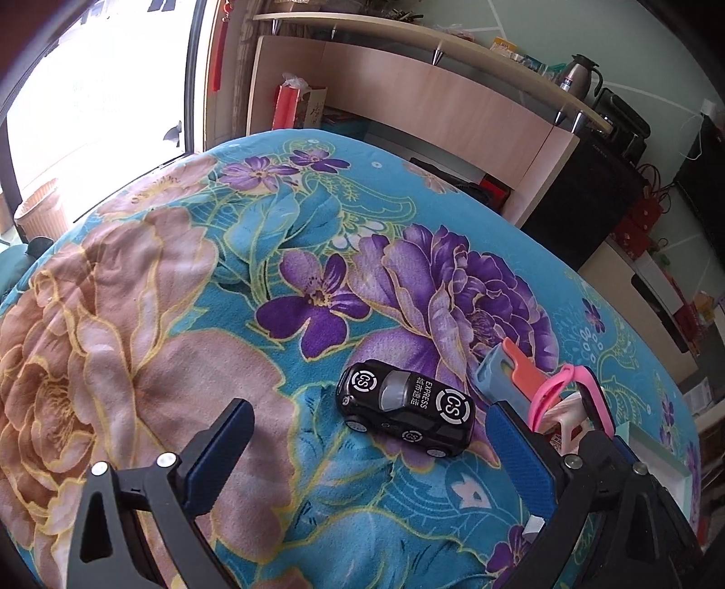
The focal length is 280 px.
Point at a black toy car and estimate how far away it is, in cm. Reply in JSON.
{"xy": [406, 408], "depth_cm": 11.9}
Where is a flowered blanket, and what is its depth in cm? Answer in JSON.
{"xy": [190, 290], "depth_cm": 13.8}
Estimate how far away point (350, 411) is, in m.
0.124
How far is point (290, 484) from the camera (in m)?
0.104
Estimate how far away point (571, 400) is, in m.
0.127
